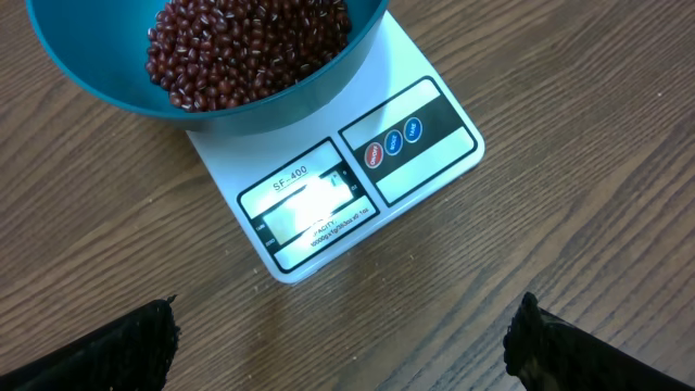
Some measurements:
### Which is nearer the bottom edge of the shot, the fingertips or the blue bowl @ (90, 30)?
The fingertips are closer to the bottom edge than the blue bowl @ (90, 30).

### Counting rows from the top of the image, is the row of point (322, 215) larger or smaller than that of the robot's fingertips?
The row number is smaller for point (322, 215).

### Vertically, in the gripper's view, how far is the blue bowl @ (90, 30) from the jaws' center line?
Moving 7.0 cm up aligns it.

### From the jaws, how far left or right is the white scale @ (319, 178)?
From here, 1.7 cm to the left.

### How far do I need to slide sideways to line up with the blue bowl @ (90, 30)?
My estimate is 12.8 cm to the left.

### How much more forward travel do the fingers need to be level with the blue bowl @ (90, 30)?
12.1 cm forward.

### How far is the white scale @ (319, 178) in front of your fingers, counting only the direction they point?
Close to 12.4 cm.

